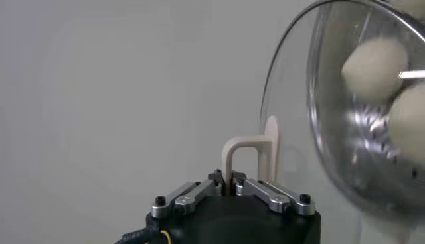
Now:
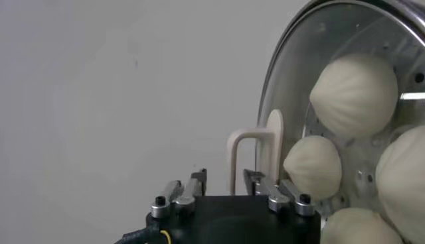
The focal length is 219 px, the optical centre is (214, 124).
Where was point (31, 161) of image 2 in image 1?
[88, 102]
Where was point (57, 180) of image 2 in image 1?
[111, 120]
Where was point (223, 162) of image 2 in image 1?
[265, 102]
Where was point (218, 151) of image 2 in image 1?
[260, 91]
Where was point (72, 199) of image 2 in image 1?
[125, 137]
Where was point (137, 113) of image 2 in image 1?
[183, 54]
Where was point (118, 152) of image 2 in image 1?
[165, 92]
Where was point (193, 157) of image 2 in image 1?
[236, 97]
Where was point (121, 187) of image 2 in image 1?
[168, 127]
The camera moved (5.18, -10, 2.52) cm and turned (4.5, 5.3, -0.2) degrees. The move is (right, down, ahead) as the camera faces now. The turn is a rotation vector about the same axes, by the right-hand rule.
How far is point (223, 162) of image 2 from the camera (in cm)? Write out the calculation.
Match in image 1: (265, 102)
Lens distortion: small
Corrected for the turn = (265, 102) rotated by (-4.5, -5.3, 0.2) degrees = (244, 120)
Shift in y = 120 − 162 = -42 px
Pixels from centre = 120 − 124 = -4 px
Depth = (focal length × move down − pixels from centre × move ahead) / shift = (219 × (-10) − (-4) × 2.52) / (-42) = (-2190 − (-10.08)) / (-42) = -2179.92 / (-42) = 51.9 cm
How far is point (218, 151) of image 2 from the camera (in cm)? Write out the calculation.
Match in image 1: (260, 91)
Lens distortion: small
Corrected for the turn = (260, 91) rotated by (-4.5, -5.3, 0.2) degrees = (239, 109)
Shift in y = 109 − 151 = -42 px
Pixels from centre = 109 − 124 = -15 px
Depth = (focal length × move down − pixels from centre × move ahead) / shift = (219 × (-10) − (-15) × 2.52) / (-42) = (-2190 − (-37.8)) / (-42) = -2152.2 / (-42) = 51.2 cm
